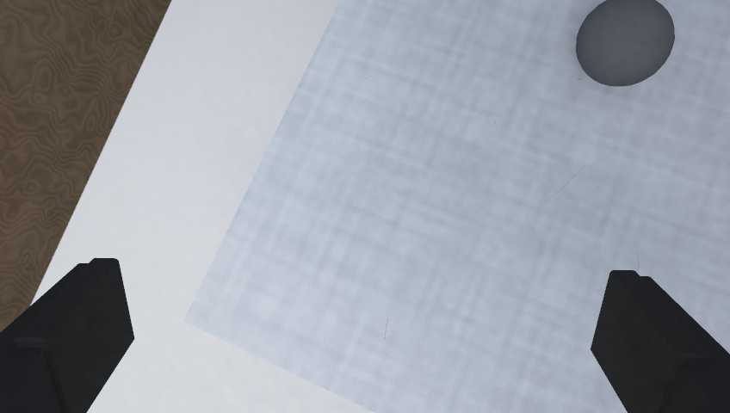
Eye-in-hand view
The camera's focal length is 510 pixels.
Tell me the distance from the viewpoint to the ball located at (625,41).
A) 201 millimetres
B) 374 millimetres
A

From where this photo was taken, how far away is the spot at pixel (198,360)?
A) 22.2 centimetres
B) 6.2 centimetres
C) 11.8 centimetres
A

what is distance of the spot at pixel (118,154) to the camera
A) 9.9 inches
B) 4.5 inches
A

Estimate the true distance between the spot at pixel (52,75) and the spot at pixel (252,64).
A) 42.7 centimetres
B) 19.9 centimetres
A

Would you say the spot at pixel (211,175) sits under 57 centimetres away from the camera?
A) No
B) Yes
B

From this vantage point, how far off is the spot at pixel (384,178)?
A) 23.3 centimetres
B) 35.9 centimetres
A

